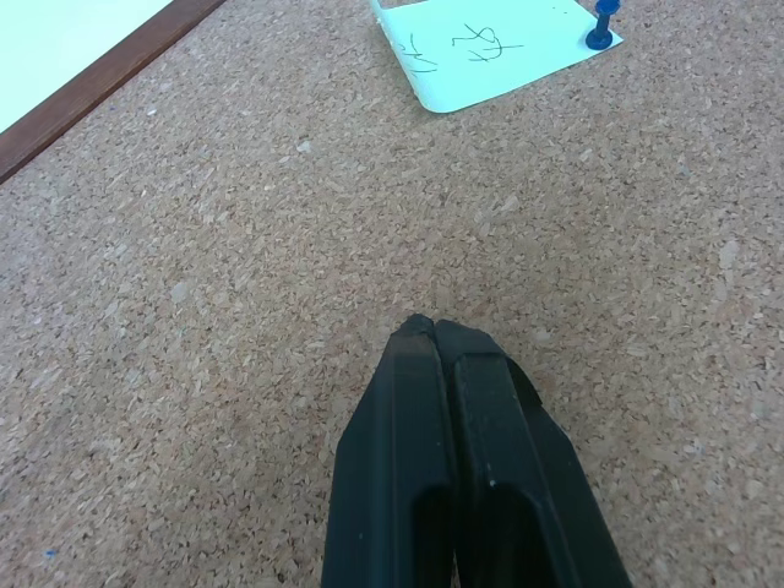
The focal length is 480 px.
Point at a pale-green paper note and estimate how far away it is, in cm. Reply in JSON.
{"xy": [490, 44], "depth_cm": 15.1}
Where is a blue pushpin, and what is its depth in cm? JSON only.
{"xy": [599, 26], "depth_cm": 14.2}
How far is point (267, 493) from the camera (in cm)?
9.5
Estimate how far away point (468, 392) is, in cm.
6.9
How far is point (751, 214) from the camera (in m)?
0.111
